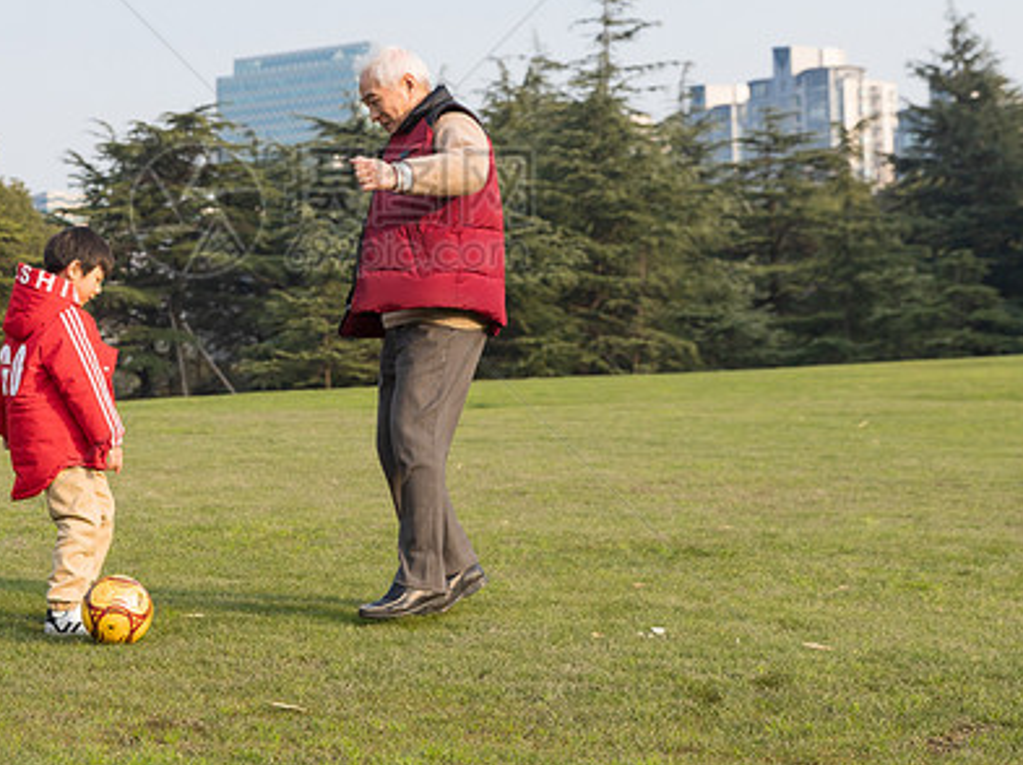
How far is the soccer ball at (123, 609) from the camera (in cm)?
585.9
